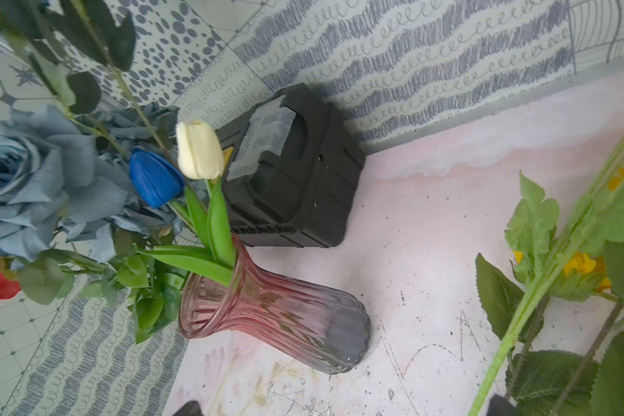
Sliding the camera sideways to centre the blue tulip seen at <156, 177>, which way should it move, right or left?
a: right
b: left
Answer:
b
Quick one, camera's view: which side of the blue tulip seen at <156, 177> is closer to the gripper, left or right?
a: left
b: right
Answer:
b
Compared with the blue tulip seen at <156, 177>, does the stem seen at <556, 411> have more room between it and the photo's top edge?
a: no
b: yes
Answer:
b
When listing objects in order starting from the image's right edge, does the stem seen at <556, 411> come after or before the gripper?
a: after
b: before
Answer:
b
